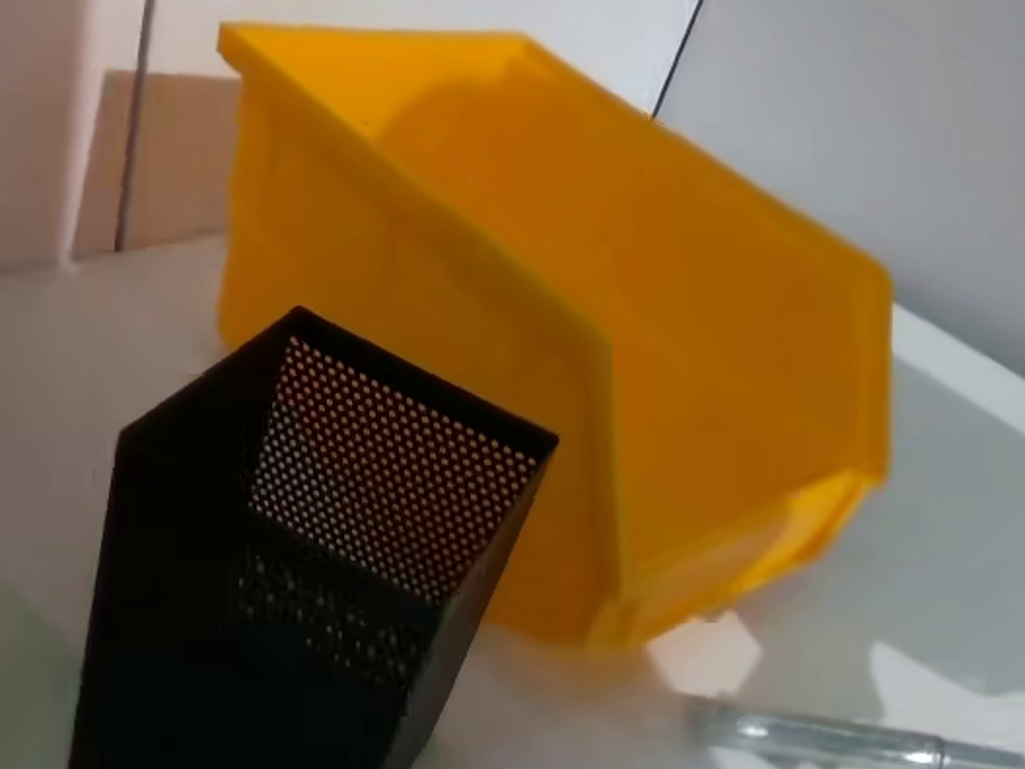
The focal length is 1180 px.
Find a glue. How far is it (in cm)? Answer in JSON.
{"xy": [858, 744], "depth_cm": 36.0}
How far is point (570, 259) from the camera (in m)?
0.456
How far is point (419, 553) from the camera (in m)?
0.300
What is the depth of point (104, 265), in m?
0.470
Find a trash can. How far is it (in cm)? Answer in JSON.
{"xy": [588, 353], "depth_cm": 29.5}
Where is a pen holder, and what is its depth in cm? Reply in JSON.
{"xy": [296, 660], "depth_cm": 23.6}
